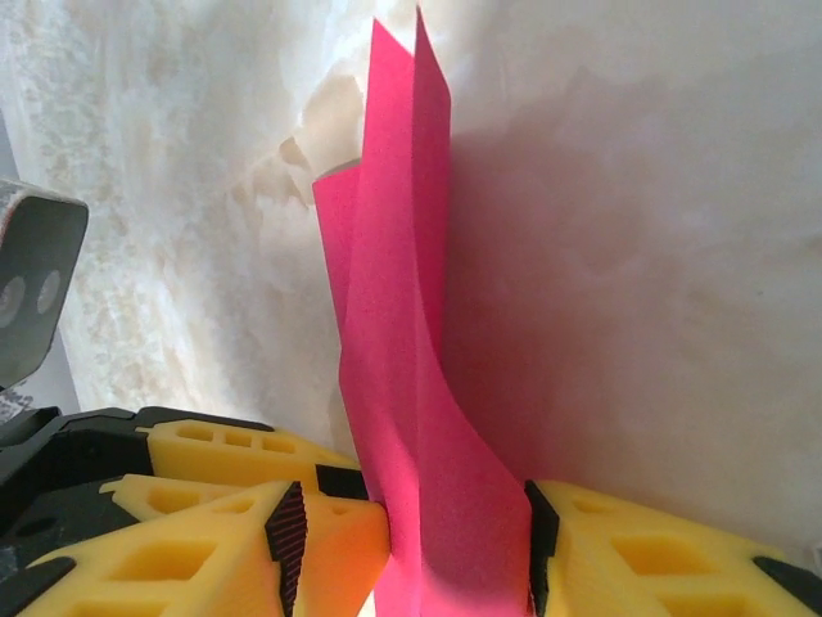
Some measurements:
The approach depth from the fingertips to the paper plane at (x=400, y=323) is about 2.7 cm.
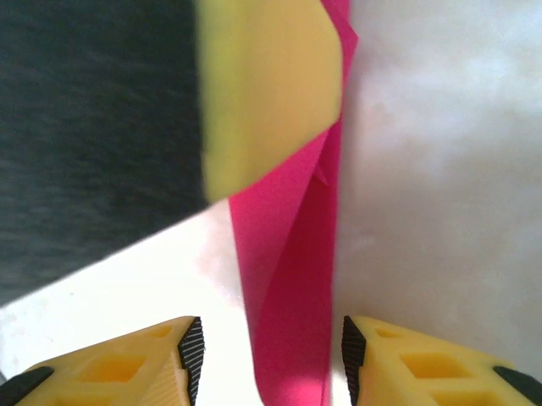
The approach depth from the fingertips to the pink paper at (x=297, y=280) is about 1.0 cm.
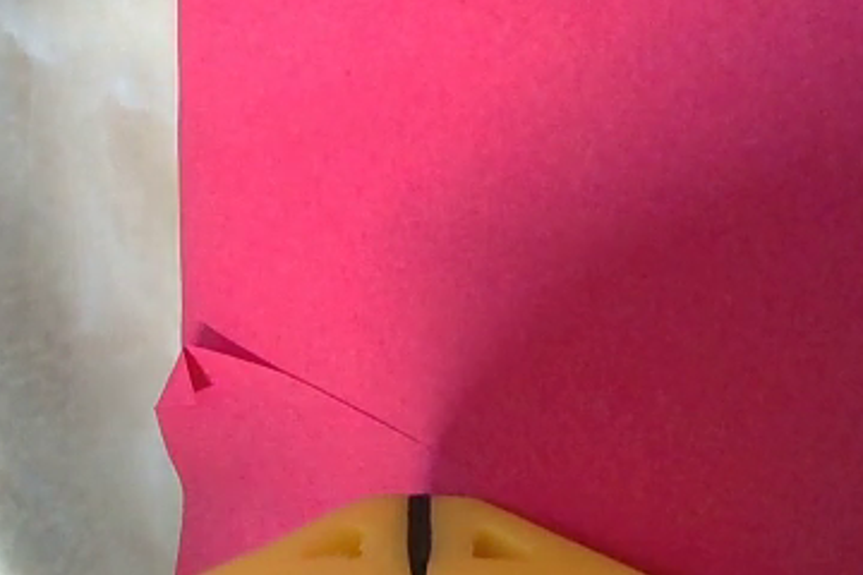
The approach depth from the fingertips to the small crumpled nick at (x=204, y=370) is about 3.2 cm.
